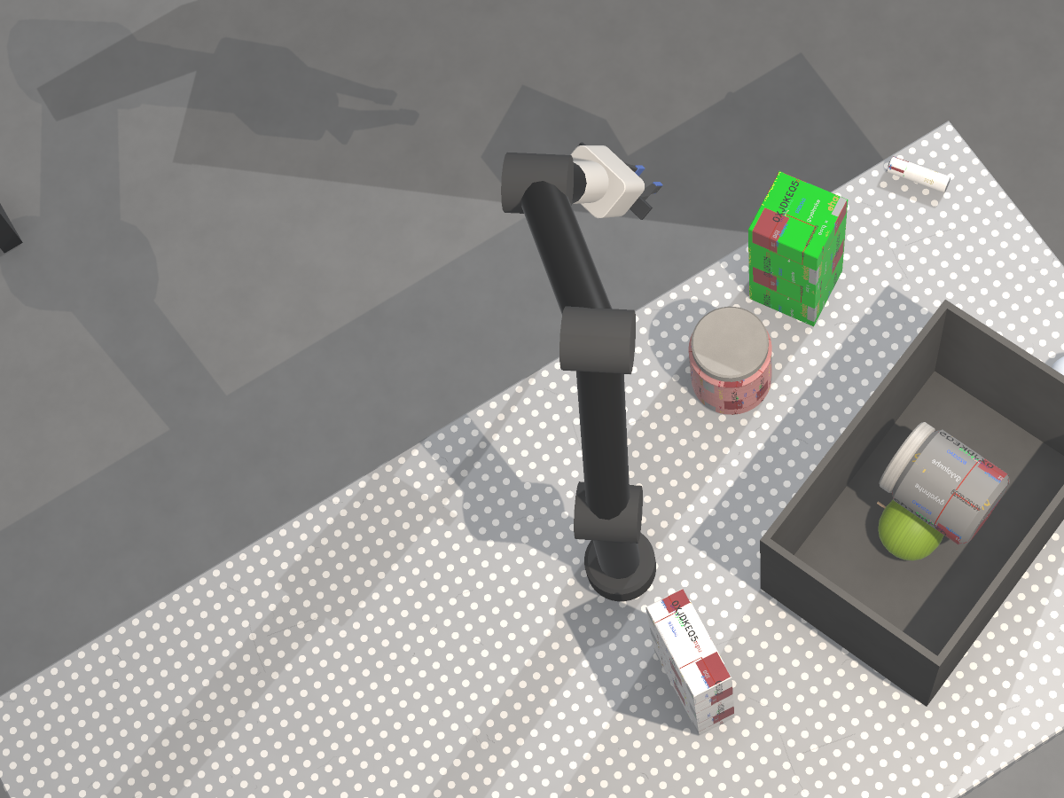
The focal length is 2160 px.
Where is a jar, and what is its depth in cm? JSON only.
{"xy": [731, 360], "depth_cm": 214.6}
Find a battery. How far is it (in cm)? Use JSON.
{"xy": [919, 174], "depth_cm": 229.2}
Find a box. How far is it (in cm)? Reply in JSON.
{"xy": [796, 247], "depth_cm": 210.5}
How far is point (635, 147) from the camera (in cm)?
316.0
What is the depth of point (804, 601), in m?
2.09
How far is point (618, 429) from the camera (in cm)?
189.4
